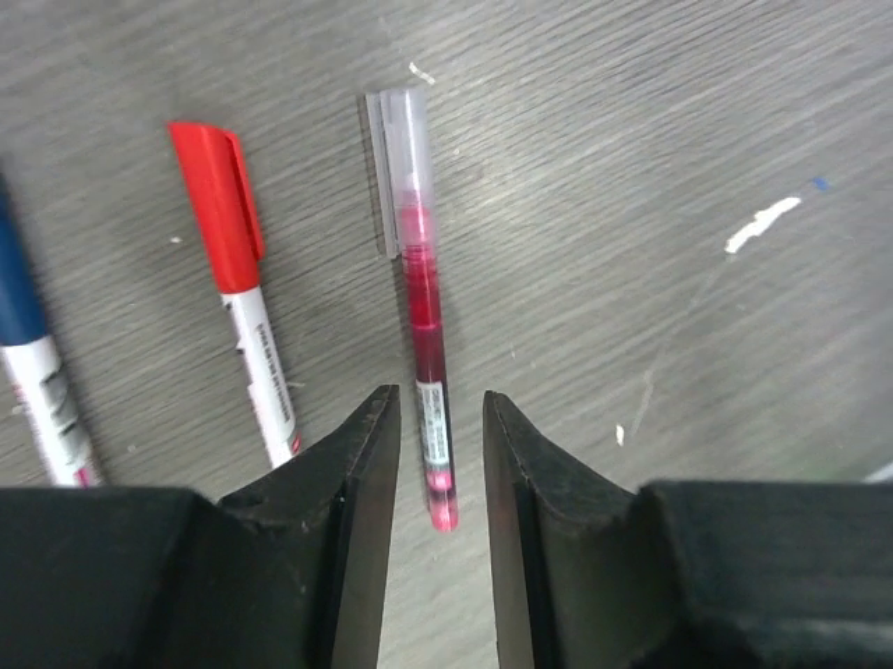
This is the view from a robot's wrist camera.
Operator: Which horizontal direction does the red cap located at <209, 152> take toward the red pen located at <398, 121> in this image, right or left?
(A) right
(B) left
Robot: A
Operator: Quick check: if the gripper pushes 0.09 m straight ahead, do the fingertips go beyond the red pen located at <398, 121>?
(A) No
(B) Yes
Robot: B
